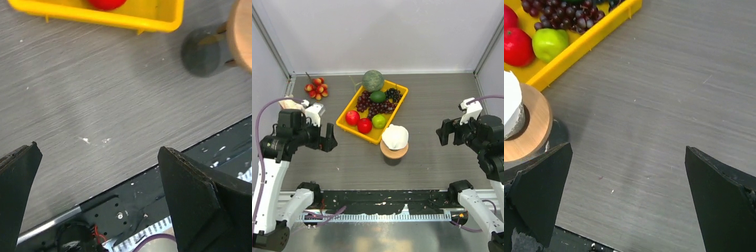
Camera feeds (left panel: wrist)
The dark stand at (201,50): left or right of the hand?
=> The answer is right.
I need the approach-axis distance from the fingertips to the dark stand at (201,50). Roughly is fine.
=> The dark stand at (201,50): 27 centimetres.
